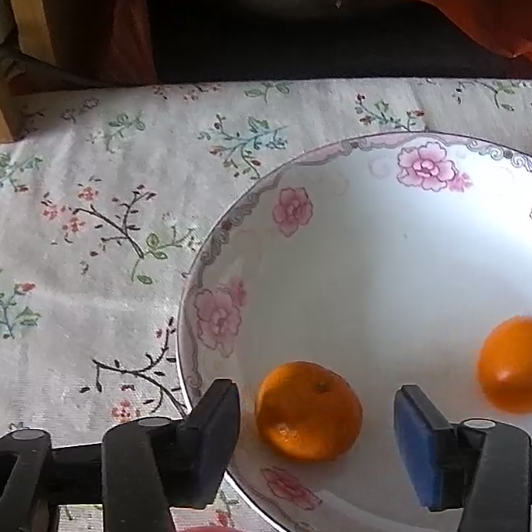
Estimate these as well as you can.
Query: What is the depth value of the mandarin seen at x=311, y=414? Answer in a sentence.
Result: By my estimate, the mandarin seen at x=311, y=414 is 16.7 centimetres from the camera.
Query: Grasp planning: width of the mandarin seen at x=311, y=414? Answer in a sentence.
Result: The mandarin seen at x=311, y=414 has a width of 3.3 centimetres.
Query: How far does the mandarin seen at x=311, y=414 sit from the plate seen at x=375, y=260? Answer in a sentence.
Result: Between the plate seen at x=375, y=260 and the mandarin seen at x=311, y=414, the distance is 8.4 centimetres.
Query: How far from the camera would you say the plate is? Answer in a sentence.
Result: Looking through the camera, the plate is about 23.2 centimetres away.
